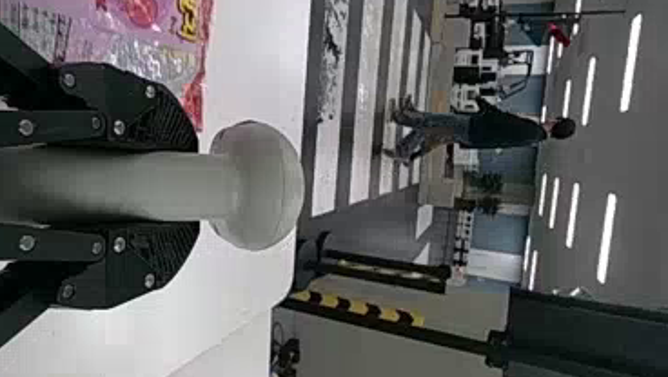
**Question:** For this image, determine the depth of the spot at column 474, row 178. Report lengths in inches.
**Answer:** It's 589.2 in away.

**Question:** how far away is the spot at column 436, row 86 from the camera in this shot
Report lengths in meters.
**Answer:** Somewhere near 6.728 m.

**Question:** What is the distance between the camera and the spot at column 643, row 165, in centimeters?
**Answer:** Depth: 462.1 cm.

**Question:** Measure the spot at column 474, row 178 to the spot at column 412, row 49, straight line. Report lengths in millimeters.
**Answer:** They're about 10961 mm apart.

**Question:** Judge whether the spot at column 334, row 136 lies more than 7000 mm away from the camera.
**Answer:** no

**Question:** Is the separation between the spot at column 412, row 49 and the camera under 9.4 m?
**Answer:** yes

